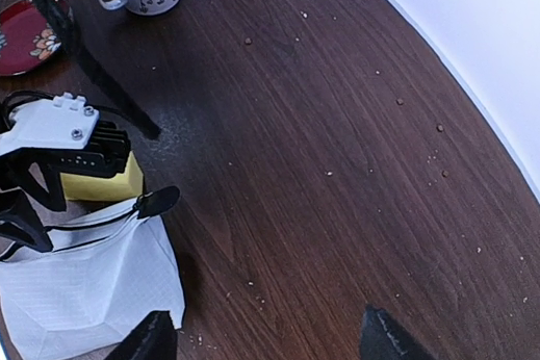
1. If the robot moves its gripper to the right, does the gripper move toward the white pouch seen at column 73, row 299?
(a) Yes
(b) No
b
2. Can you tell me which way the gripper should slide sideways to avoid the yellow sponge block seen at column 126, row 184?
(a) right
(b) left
a
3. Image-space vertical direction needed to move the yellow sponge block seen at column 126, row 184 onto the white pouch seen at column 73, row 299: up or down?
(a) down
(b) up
a
